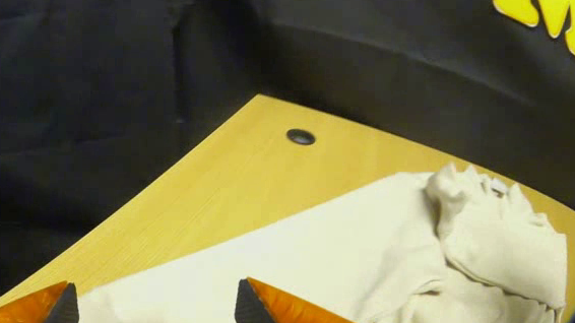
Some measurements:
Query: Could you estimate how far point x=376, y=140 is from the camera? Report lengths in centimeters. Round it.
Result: 66 centimeters
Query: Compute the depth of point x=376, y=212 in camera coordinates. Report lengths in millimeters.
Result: 417 millimeters
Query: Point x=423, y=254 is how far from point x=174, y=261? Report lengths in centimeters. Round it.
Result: 28 centimeters
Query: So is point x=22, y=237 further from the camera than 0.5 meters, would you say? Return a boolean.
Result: True
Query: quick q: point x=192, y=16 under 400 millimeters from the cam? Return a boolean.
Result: False
